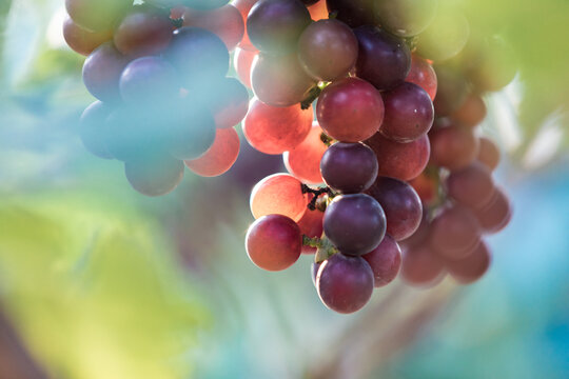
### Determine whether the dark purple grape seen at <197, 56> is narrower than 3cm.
Yes

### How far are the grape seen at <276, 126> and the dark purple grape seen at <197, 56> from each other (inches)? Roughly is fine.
2in

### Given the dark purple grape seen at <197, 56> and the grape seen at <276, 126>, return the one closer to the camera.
The dark purple grape

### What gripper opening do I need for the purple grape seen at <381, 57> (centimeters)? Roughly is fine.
2cm

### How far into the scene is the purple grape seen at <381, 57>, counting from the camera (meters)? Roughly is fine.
0.23m

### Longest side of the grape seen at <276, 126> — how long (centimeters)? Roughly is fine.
2cm

